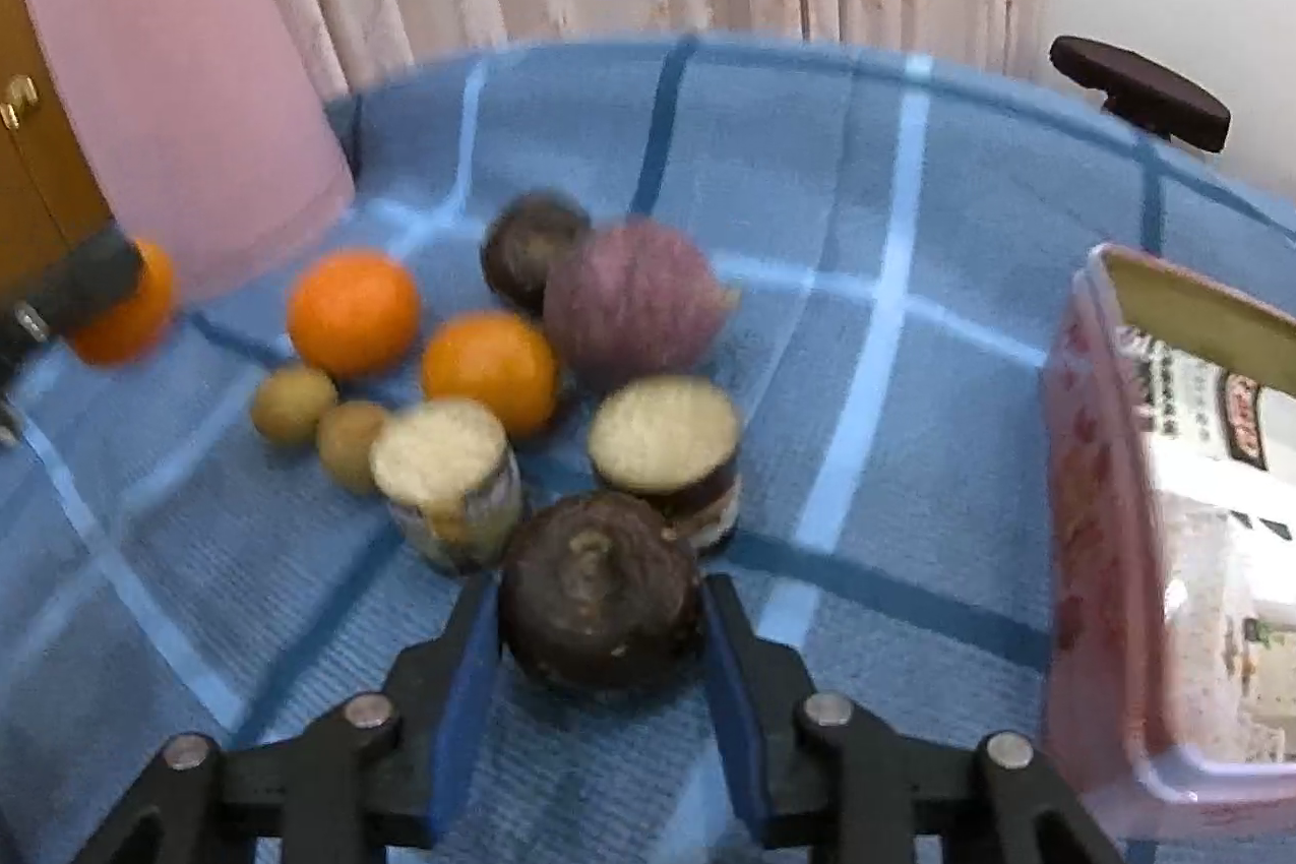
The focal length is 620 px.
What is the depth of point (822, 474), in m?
0.151
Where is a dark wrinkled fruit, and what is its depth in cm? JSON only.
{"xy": [541, 225], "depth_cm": 20.2}
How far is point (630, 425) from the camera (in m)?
0.134
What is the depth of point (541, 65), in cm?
26.3
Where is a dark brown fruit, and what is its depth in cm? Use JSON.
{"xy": [598, 592], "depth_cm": 10.7}
